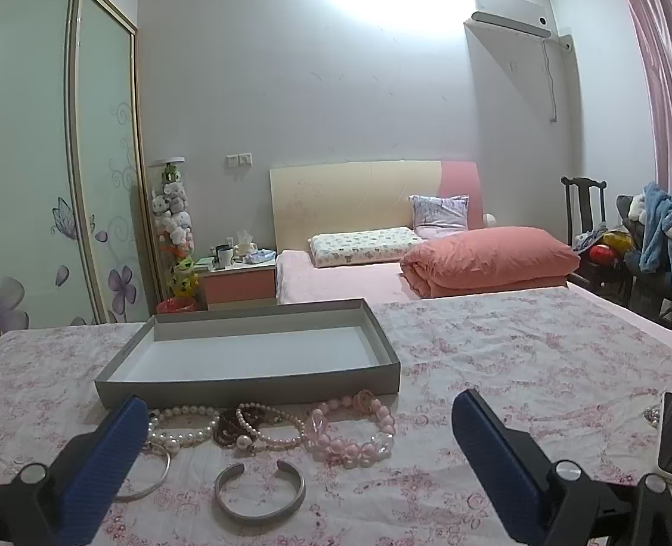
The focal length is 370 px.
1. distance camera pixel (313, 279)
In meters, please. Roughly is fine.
About 1.8 metres from the camera.
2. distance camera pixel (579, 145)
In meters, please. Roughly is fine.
About 2.6 metres from the camera.
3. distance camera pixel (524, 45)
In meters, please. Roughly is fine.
About 2.4 metres from the camera.
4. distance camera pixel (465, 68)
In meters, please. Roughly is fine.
About 2.4 metres from the camera.
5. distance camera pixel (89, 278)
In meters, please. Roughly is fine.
About 1.5 metres from the camera.
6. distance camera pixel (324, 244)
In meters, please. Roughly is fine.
About 2.2 metres from the camera.
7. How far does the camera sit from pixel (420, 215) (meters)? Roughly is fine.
Looks like 2.4 metres.
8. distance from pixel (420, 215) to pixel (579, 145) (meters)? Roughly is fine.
Estimated: 1.8 metres.
